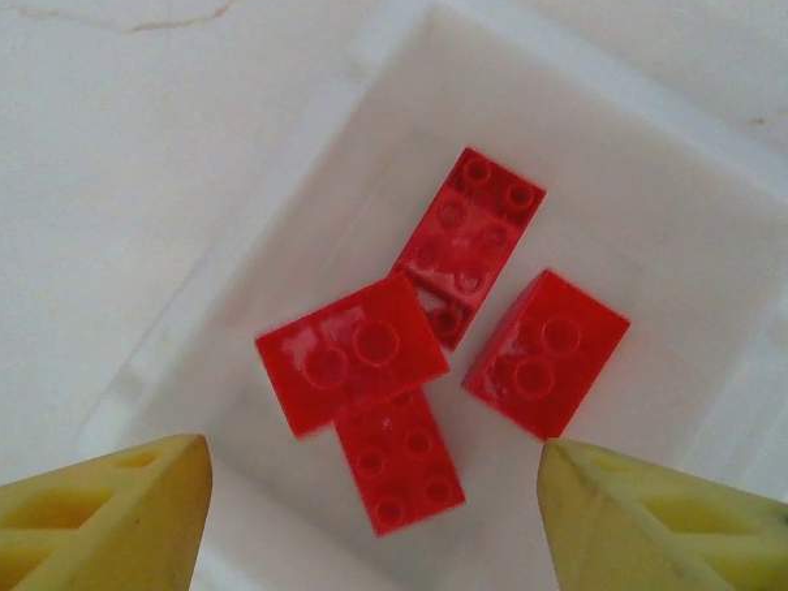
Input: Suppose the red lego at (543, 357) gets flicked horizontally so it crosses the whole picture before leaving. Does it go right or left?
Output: left
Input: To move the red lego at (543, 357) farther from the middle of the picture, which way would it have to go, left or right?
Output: right
